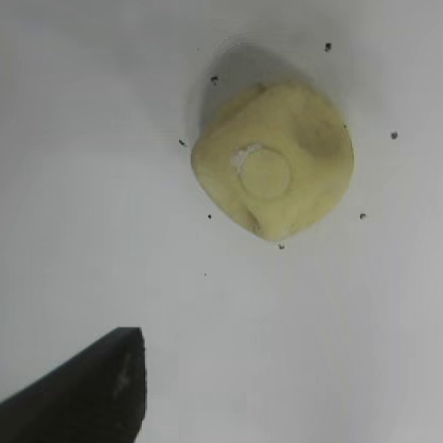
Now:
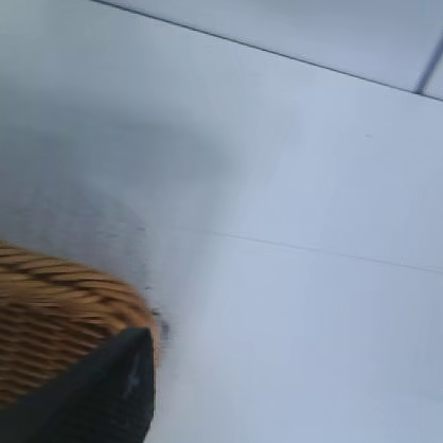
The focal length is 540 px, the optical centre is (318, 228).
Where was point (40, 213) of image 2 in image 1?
out of view
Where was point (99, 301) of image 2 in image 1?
out of view
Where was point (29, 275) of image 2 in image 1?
out of view
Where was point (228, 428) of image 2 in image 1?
out of view
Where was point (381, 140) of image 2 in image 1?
out of view
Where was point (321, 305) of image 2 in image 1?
out of view
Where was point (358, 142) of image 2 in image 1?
out of view
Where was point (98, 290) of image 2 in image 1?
out of view
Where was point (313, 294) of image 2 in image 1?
out of view
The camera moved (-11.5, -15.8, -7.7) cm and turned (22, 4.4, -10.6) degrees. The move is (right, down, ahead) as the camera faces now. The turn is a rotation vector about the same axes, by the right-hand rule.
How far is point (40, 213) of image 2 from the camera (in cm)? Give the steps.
Same point in image 1: out of view, so can't triangulate
Estimated depth ≈ 32.5 cm
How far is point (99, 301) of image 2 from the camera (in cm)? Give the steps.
Same point in image 1: out of view, so can't triangulate
Estimated depth ≈ 23.4 cm
